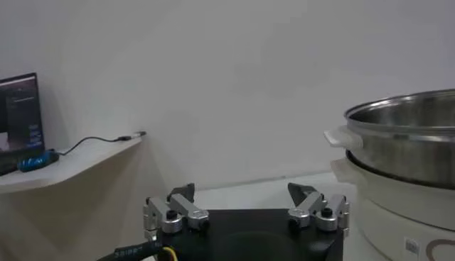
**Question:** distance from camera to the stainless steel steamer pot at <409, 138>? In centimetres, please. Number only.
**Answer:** 27.2

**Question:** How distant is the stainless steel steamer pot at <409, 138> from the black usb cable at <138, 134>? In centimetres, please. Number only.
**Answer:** 63.9

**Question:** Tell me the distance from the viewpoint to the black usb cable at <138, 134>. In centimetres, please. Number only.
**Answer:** 69.3

